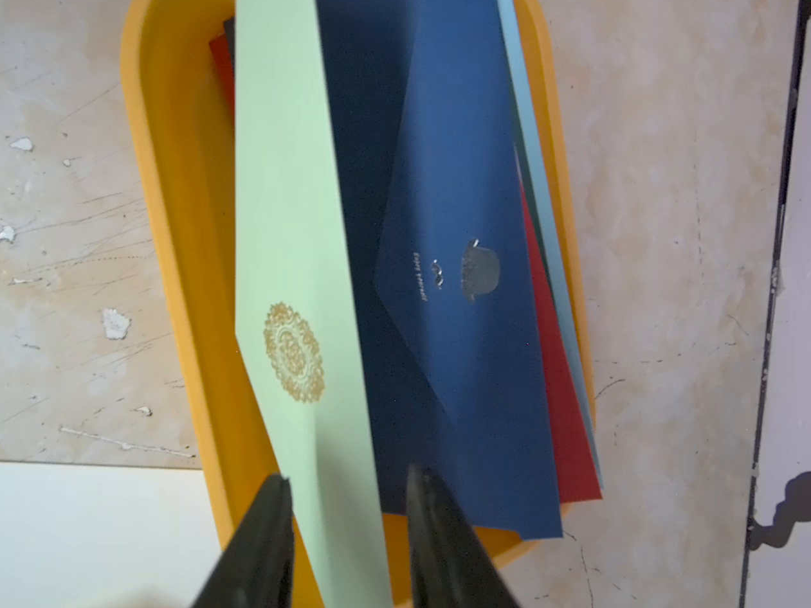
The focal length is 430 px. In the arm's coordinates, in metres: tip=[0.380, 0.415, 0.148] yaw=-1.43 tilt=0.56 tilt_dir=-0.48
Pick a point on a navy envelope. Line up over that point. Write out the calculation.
Navy envelope: at (375, 13)
Where the gripper would land: (349, 490)
Gap right in the picture ≈ 0.028 m
Gap up in the picture ≈ 0.128 m
Picture right, in the arm's axes = (cos(yaw), sin(yaw)) = (cos(-1.43), sin(-1.43)) = (0.140, -0.990)
Picture up, in the arm's axes = (-sin(yaw), cos(yaw)) = (0.990, 0.140)
Move = gap right × picture right + gap up × picture up = 0.028 × (0.140, -0.990) + 0.128 × (0.990, 0.140) = (0.131, -0.010) m
Target = tip + move = (0.380, 0.415) + (0.131, -0.010) = (0.511, 0.405) m
Length of the move = √(0.131² + (-0.010)²) = 0.131 m
Already lined up (within 0.02 m)? 0.131 ≥ 0.02, so no
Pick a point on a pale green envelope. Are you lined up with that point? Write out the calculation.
Pale green envelope: at (298, 337)
Where the gripper would land: (349, 490)
Gap right in the picture ≈ -0.007 m
Gap up in the picture ≈ 0.028 m
Picture right, in the arm's axes = (cos(yaw), sin(yaw)) = (cos(-1.43), sin(-1.43)) = (0.140, -0.990)
Picture up, in the arm's axes = (-sin(yaw), cos(yaw)) = (0.990, 0.140)
Move = gap right × picture right + gap up × picture up = -0.007 × (0.140, -0.990) + 0.028 × (0.990, 0.140) = (0.027, 0.011) m
Target = tip + move = (0.380, 0.415) + (0.027, 0.011) = (0.407, 0.426) m
Length of the move = √(0.027² + 0.011²) = 0.029 m
Lined up (within 0.02 m)? 0.029 ≥ 0.02, so no
